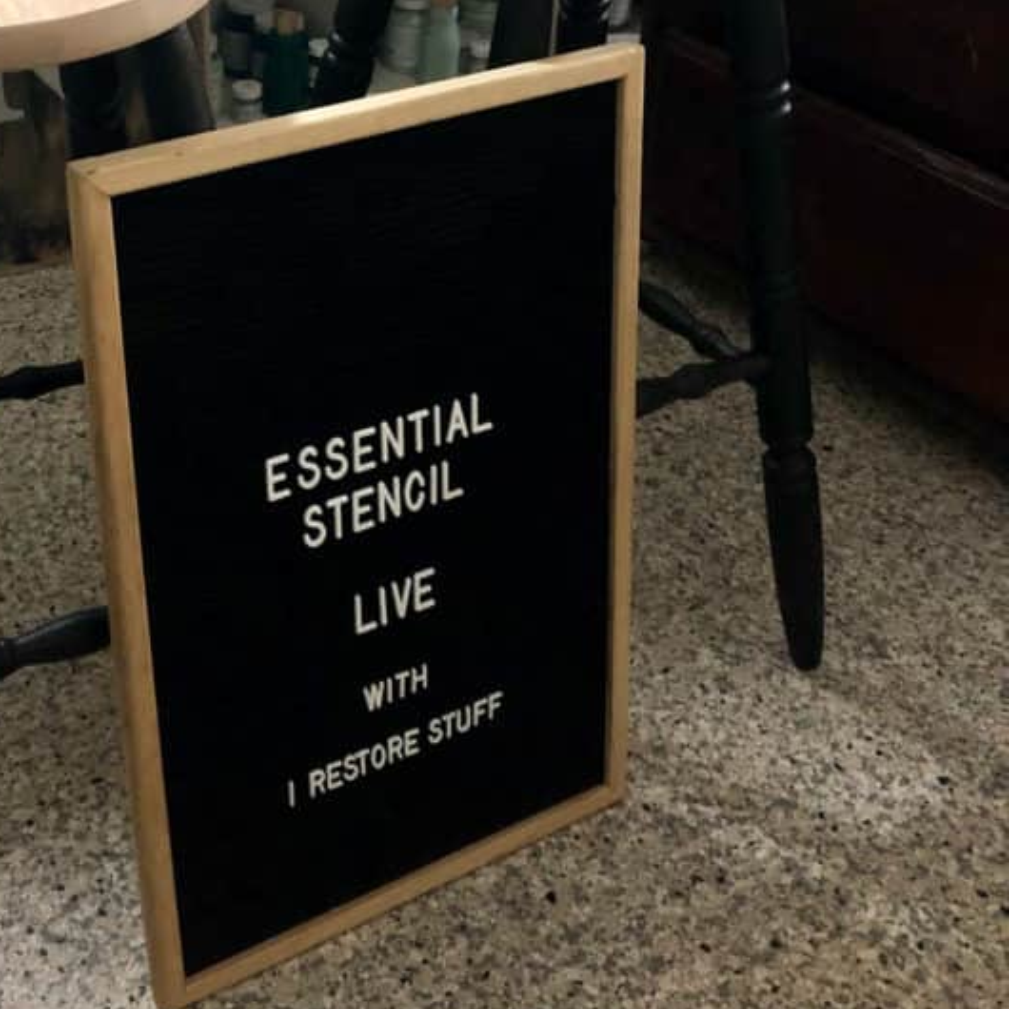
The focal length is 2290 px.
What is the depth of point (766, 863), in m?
1.739
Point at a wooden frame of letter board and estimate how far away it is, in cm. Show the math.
Location: (124, 499)
Edges: (217, 990), (396, 94)
Span in pixels = sqrt((396 - 217)^2 + (990 - 94)^2) = 914 px
True span ≈ 60.1 cm
Depth = focal length * true span / span in pixels = 2290 * 60.1 / 914 = 150.6 cm
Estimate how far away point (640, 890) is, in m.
1.713
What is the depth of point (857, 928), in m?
1.684
